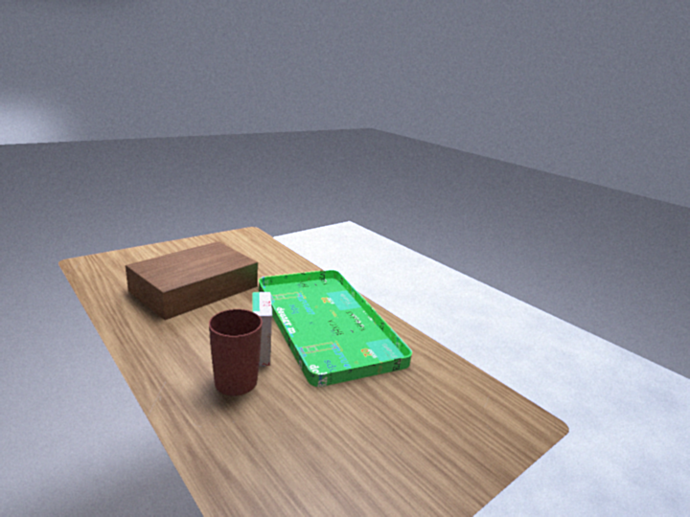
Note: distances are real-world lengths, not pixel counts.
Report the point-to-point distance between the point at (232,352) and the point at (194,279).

20.4 centimeters

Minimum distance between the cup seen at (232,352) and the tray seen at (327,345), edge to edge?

5.1 centimeters

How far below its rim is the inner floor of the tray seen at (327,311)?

1.6 centimeters

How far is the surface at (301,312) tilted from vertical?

90 degrees

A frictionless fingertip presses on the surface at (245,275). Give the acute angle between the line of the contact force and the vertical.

90 degrees

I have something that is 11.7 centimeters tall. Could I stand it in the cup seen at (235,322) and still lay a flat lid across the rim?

No

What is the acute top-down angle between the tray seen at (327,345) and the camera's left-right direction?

66 degrees

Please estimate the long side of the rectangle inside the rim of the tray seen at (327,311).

24.6 centimeters

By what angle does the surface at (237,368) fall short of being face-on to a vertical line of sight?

87 degrees

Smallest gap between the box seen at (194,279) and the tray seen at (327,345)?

0.5 centimeters

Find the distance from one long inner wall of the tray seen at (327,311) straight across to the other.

13.0 centimeters

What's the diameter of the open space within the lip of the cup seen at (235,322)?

5.2 centimeters

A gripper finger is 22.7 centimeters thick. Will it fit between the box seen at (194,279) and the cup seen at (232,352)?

No

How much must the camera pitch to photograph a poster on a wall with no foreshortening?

24 degrees

